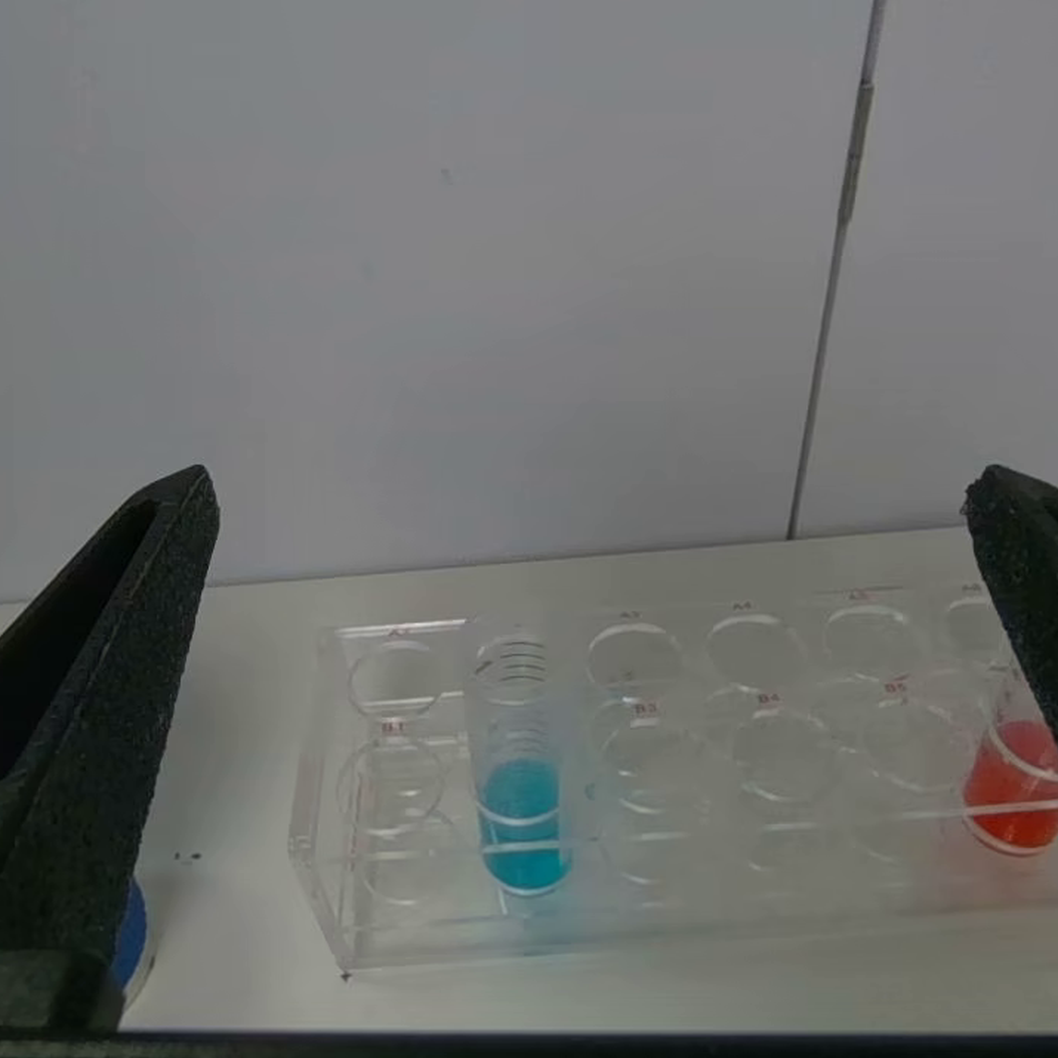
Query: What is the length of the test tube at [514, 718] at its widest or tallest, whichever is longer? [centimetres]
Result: 8.3cm
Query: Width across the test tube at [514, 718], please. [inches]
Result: 1.1in
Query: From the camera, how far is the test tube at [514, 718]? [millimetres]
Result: 314mm
